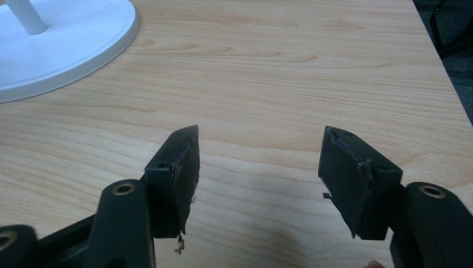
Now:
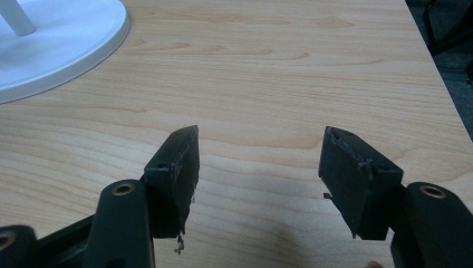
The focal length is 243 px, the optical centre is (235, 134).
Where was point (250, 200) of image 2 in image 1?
[258, 201]
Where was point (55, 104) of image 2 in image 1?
[65, 102]
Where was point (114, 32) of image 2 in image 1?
[123, 32]
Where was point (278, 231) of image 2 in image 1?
[286, 233]
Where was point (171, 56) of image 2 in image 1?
[179, 56]
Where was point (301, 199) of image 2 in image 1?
[310, 201]
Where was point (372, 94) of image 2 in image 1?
[380, 98]
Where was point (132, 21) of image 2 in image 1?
[141, 22]
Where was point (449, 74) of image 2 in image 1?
[456, 78]
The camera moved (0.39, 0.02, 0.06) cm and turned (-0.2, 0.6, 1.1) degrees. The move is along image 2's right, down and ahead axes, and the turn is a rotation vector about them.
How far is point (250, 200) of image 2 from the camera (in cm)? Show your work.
Same point in image 1: (258, 201)
Lens distortion: small
With the camera's turn undone = (258, 201) rotated by (0.2, -0.6, -1.1) degrees = (257, 200)
Shift in x = 257 − 250 = 7 px, too small to triangulate
Estimated depth ≈ 13.7 cm
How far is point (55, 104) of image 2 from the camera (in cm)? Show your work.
Same point in image 1: (65, 102)
Lens distortion: small
With the camera's turn undone = (65, 102) rotated by (0.2, -0.6, -1.1) degrees = (61, 104)
Shift in x = 61 − 55 = 6 px, too small to triangulate
Estimated depth ≈ 19.6 cm
